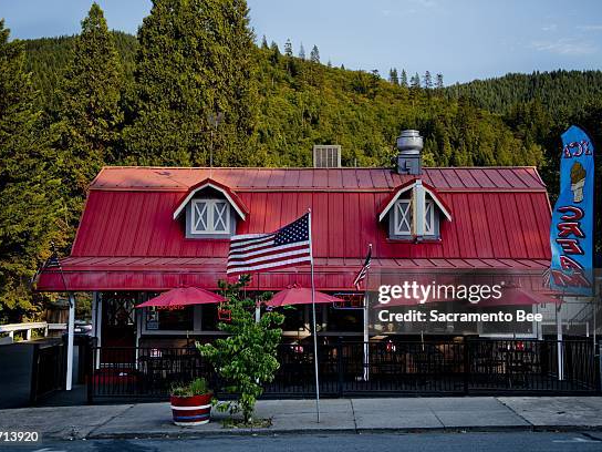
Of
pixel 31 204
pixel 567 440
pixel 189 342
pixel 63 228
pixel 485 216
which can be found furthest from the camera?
pixel 63 228

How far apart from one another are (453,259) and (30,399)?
12466 millimetres

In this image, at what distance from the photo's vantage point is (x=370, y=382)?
1651 cm

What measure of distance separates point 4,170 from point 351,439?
1109 inches

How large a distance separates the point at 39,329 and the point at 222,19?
25385mm

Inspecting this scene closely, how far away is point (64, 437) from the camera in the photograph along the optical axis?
12.4m

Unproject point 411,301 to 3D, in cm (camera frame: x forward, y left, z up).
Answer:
(1864, -306, -211)

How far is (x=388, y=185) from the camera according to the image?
23.0 metres

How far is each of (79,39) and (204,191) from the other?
30.0m

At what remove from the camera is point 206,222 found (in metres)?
21.6

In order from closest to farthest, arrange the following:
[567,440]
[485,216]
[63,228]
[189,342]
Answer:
1. [567,440]
2. [189,342]
3. [485,216]
4. [63,228]

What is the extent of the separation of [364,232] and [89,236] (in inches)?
348

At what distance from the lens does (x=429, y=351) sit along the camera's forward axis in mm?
16281

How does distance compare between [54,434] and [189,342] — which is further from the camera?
[189,342]

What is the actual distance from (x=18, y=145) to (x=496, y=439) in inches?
1192

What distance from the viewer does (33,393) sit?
627 inches

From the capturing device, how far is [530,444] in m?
11.1

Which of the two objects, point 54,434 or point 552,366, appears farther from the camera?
point 552,366

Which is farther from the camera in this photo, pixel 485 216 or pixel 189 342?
pixel 485 216

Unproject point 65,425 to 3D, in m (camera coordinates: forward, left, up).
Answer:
(13.32, 4.65, -3.95)

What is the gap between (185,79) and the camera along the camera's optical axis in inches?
1790

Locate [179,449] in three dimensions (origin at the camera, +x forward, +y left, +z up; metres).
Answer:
(11.23, 2.02, -3.72)

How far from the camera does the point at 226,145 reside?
45620 mm
